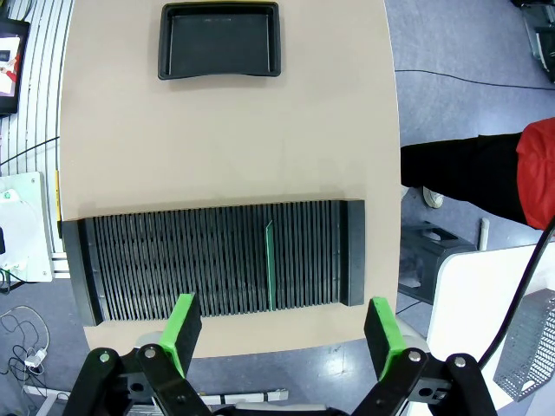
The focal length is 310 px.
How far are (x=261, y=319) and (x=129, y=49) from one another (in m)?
0.517

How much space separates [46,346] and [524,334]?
6.989ft

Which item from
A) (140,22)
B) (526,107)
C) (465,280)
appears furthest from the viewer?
(526,107)

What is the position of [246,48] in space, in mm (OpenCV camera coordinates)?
(-49, -277, 461)

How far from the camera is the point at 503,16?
1.472 metres

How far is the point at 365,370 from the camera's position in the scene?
161.0cm

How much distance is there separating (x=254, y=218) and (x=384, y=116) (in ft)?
0.966

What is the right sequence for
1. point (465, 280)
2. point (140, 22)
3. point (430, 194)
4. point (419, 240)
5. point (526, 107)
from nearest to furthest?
point (140, 22) < point (465, 280) < point (419, 240) < point (430, 194) < point (526, 107)

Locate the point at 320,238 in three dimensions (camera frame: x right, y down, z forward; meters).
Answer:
(0.071, 0.036, 0.498)

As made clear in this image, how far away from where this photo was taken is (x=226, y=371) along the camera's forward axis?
1.468 m

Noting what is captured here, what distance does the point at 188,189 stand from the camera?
47.7 centimetres

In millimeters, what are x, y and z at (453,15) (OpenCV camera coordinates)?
(1090, -1245, 1405)

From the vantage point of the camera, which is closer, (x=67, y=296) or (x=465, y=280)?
(x=465, y=280)

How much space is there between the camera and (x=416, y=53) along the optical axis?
55.05 inches

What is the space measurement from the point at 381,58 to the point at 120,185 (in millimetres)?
507

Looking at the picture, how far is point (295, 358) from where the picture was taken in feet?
4.984

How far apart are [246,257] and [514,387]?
2.800 ft

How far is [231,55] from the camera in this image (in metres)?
0.459

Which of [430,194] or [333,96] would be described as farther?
[430,194]

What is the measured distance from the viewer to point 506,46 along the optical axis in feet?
4.913

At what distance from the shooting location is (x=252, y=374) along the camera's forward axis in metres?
1.493

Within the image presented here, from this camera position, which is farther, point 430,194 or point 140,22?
point 430,194
